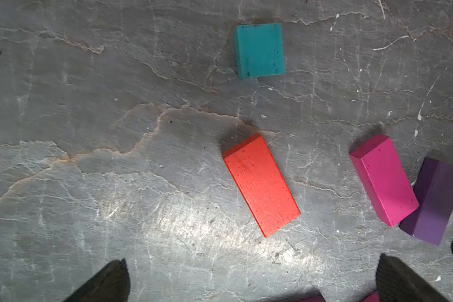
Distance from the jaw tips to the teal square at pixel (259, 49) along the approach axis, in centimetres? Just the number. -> 10.6
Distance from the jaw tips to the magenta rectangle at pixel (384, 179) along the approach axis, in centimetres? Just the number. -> 9.5
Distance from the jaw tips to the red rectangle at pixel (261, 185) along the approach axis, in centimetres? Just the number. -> 7.7
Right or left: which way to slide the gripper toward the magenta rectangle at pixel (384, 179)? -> right
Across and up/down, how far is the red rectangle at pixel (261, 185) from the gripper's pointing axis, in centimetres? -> right 0.5, down 2.1
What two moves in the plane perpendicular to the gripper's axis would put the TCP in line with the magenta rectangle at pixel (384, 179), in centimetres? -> right 9.7, down 3.0
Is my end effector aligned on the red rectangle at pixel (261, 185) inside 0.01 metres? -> No.
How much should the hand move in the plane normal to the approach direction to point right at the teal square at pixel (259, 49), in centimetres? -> right 0.4, up 5.6
